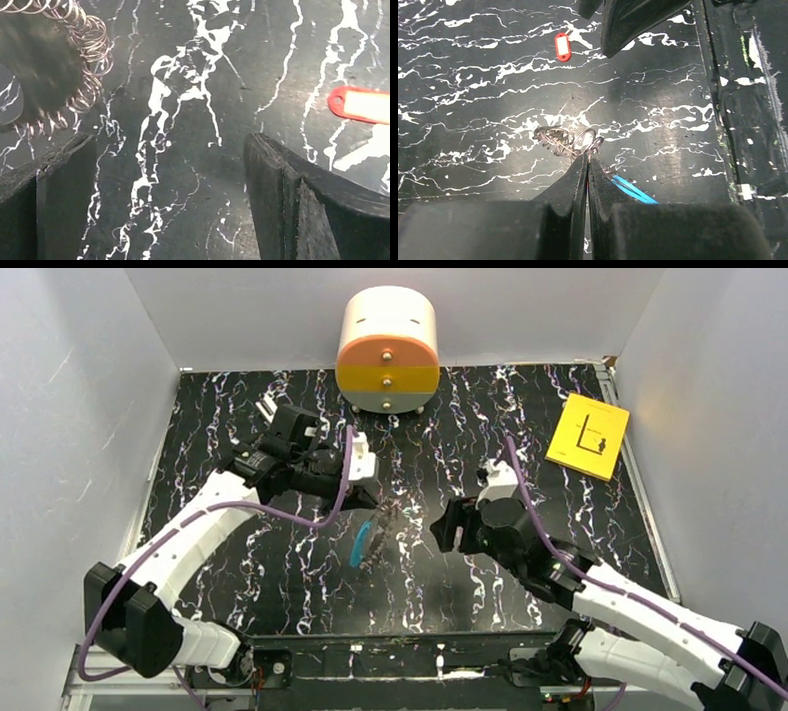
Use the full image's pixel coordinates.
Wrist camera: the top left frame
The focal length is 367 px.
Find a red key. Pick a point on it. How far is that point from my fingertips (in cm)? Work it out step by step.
Where the fingertips would meet: at (157, 133), depth: about 14.9 cm
Red key: at (367, 106), depth: about 25.1 cm
Forward = object depth - fingertip depth = 25.1 - 14.9 = 10.2 cm
Right of the fingertips: about 13.9 cm
Down from the fingertips: about -0.7 cm
Distance = sqrt(forward^2 + right^2 + down^2) = sqrt(10.2^2 + 13.9^2 + (-0.7)^2) = 17.3 cm
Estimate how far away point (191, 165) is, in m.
0.292
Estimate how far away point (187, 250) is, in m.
0.281
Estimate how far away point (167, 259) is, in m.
0.286
